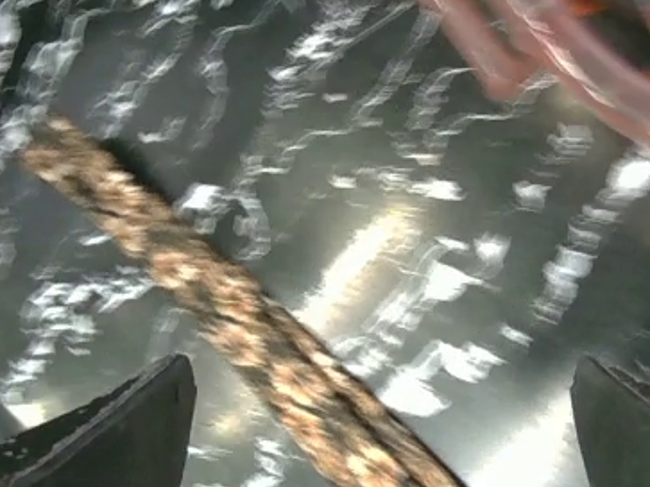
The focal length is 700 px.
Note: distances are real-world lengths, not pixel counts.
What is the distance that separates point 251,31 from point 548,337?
0.248 m

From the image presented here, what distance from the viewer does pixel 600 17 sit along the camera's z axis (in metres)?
0.299

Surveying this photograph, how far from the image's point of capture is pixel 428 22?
1.242ft

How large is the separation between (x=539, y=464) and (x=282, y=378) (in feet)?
0.466

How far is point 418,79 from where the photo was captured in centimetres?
37.7

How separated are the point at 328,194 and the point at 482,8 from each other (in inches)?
4.97

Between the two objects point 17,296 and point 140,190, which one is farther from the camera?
point 17,296

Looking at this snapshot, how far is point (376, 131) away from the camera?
0.384 meters

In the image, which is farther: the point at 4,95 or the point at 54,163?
the point at 4,95

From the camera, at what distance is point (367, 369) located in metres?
0.369

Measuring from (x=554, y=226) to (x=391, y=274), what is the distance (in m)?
0.088

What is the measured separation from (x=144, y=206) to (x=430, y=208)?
0.175m

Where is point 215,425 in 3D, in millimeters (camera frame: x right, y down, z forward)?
(-62, 105, 405)

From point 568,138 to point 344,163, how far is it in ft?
0.394

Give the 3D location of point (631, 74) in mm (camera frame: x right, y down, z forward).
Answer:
(127, -71, 284)

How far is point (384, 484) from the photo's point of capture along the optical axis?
1.156 feet

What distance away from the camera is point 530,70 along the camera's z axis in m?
0.345

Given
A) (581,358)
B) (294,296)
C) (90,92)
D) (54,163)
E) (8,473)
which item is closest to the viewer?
(8,473)

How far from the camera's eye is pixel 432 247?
362 mm

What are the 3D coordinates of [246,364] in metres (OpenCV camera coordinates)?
(-0.043, 0.067, 0.391)

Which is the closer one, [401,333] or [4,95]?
[401,333]

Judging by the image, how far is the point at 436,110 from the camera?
0.371 m

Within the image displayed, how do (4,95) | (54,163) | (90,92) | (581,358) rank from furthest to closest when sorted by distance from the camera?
(4,95)
(90,92)
(54,163)
(581,358)
